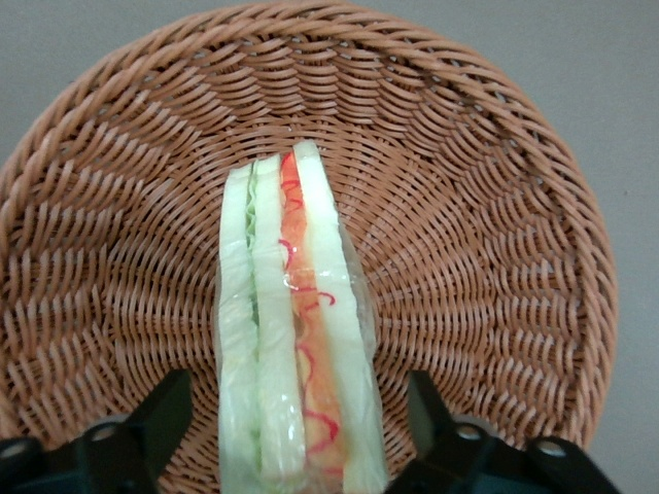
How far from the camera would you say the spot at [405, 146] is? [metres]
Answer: The camera is separated from the spot at [405, 146] by 0.215 metres.
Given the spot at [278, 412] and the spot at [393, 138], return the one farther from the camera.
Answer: Seen from the camera, of the spot at [278, 412] and the spot at [393, 138] the further one is the spot at [393, 138].
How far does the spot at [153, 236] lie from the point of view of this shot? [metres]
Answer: The depth at the spot at [153, 236] is 0.215 metres.
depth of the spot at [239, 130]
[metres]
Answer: The range from the camera to the spot at [239, 130] is 0.210 metres.
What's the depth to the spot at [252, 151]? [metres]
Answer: Looking through the camera, the spot at [252, 151] is about 0.211 metres away.
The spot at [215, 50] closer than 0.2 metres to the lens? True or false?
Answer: true
